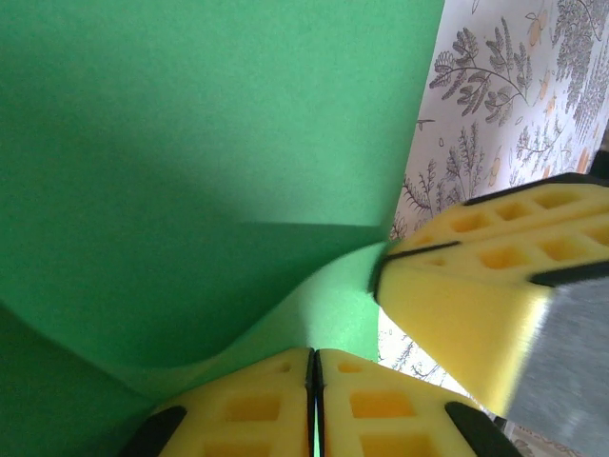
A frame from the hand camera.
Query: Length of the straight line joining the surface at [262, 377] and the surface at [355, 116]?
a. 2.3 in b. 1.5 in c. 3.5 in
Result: a
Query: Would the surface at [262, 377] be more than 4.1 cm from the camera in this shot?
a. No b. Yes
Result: b
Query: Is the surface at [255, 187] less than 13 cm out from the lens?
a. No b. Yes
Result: b
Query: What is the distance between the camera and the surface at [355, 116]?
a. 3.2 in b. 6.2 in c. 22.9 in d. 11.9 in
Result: a
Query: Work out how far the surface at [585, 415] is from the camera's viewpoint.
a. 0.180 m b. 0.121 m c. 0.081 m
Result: c
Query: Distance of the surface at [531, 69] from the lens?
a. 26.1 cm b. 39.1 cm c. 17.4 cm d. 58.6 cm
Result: c
